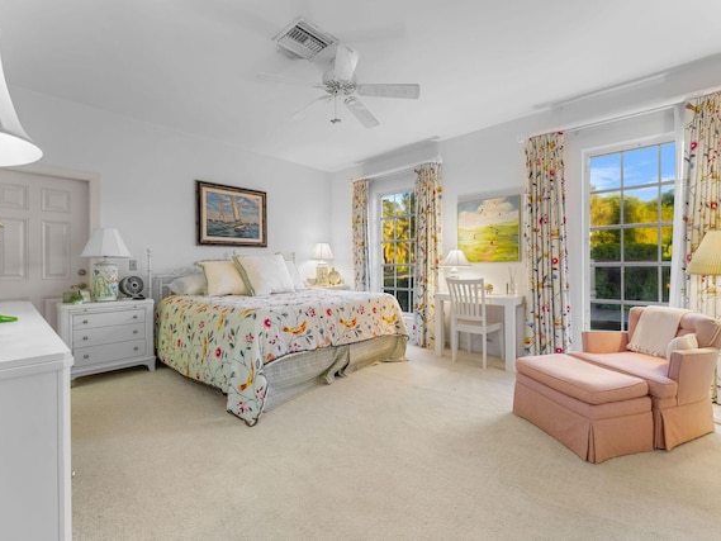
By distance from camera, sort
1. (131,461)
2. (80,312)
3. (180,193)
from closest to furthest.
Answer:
(131,461)
(80,312)
(180,193)

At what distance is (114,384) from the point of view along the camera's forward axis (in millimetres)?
3181

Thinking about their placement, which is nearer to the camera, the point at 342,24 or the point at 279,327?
the point at 342,24

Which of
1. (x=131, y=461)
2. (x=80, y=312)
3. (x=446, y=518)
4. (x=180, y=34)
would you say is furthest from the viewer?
(x=80, y=312)

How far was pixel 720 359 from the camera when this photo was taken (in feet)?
7.49

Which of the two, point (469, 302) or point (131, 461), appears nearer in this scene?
point (131, 461)

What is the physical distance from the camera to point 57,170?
11.0 feet

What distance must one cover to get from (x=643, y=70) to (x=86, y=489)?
14.9 ft

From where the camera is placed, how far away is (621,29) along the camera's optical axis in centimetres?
221

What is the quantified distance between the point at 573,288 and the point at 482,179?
156 cm

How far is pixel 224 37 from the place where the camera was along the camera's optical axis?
2379 millimetres

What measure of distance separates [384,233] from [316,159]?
1.47 metres

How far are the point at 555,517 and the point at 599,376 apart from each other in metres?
0.88

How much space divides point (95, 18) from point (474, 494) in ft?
11.2

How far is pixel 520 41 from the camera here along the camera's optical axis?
2341mm

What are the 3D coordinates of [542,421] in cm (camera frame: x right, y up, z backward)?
(115, -95, -214)

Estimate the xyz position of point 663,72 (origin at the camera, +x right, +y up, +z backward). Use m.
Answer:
(2.45, 1.60, -2.71)

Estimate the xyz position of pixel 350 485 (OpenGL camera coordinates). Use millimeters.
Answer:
(-44, -1039, -1686)

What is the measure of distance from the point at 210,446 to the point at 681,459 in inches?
103

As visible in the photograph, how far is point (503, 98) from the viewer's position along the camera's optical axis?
3.19 meters

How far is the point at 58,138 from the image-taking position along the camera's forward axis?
335 cm

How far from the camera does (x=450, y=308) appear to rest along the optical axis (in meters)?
4.04

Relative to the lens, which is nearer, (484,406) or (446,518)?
(446,518)
